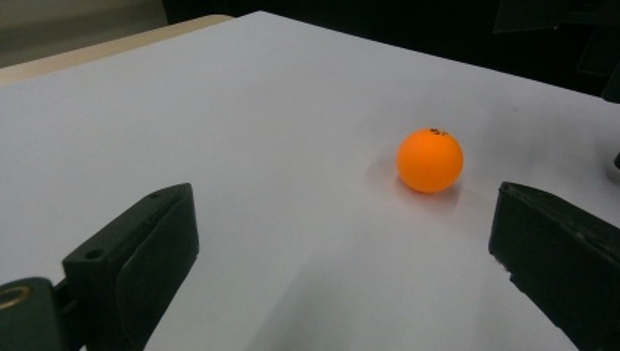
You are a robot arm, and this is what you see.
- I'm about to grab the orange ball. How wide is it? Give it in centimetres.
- 3.8 cm
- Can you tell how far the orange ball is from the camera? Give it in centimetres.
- 18.4 cm
